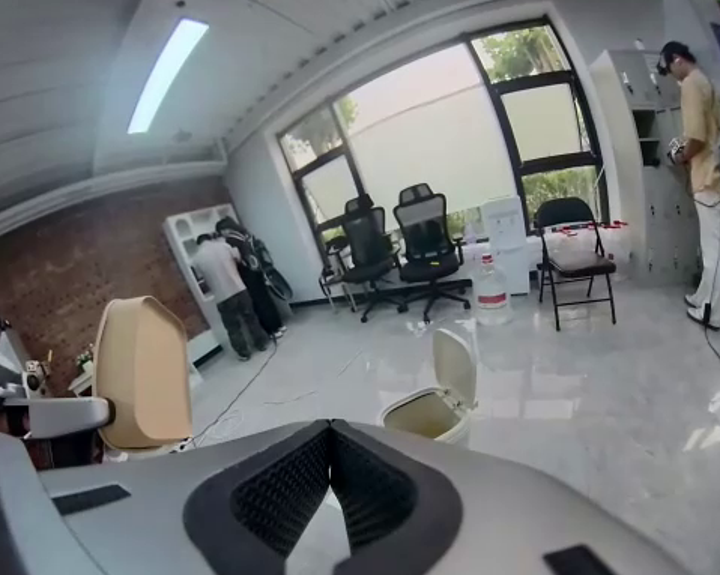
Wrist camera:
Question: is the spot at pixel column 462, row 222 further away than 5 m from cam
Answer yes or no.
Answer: No.

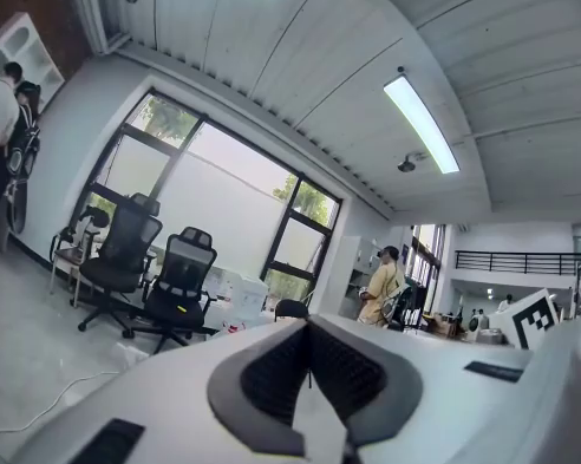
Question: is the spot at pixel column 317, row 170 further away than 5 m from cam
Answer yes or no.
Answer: No.

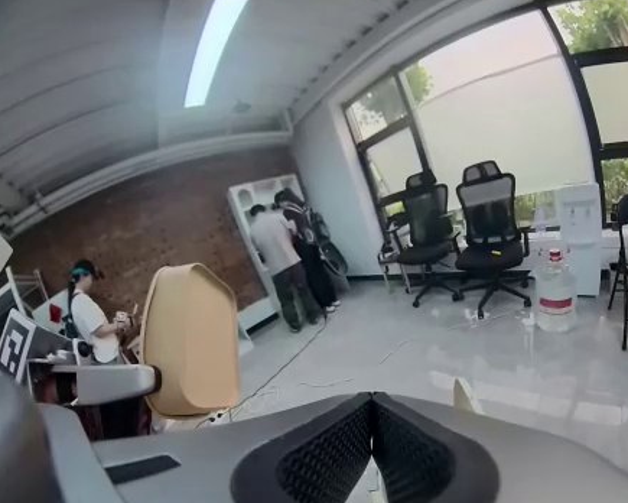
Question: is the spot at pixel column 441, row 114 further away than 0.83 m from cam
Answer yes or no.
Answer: Yes.

